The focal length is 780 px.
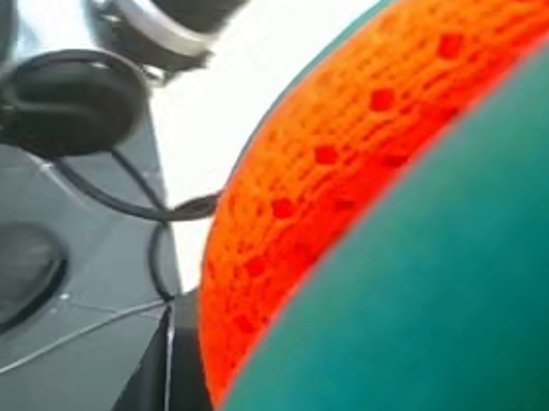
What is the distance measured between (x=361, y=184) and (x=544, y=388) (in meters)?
0.022

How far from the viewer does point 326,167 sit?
6.7 cm

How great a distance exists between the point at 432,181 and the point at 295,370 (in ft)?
0.058

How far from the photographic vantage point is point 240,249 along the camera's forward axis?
0.227 ft

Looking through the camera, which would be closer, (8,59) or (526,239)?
(526,239)

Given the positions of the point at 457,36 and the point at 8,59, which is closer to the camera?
the point at 457,36

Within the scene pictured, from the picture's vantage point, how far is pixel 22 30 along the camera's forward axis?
0.298 meters

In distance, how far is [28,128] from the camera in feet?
1.025

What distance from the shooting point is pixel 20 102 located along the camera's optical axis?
0.303 metres

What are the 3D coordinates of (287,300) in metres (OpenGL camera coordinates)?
(0.001, -0.008, -0.064)

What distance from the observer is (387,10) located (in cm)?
6.8

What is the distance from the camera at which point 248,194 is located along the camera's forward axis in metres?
0.069

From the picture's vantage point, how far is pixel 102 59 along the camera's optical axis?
30.4cm

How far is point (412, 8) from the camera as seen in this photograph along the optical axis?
0.218ft

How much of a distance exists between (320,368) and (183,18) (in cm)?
26.0

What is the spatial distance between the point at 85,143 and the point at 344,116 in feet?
0.901

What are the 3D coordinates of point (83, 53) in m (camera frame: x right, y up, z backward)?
(-0.075, 0.060, -0.300)

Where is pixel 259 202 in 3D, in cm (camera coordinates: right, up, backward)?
(-0.1, 0.0, -6.8)
